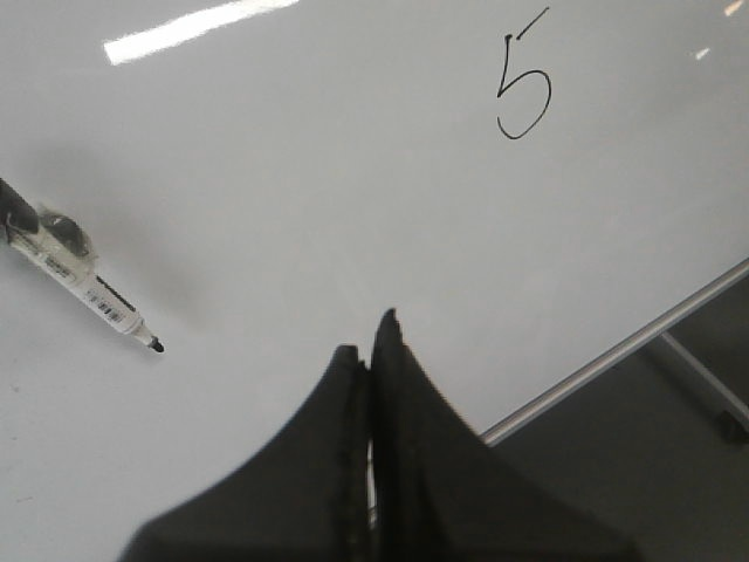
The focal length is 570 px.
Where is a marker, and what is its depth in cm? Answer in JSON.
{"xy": [48, 237], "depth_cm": 28.6}
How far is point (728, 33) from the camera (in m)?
0.47
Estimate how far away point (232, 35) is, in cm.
31.5
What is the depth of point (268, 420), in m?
0.39
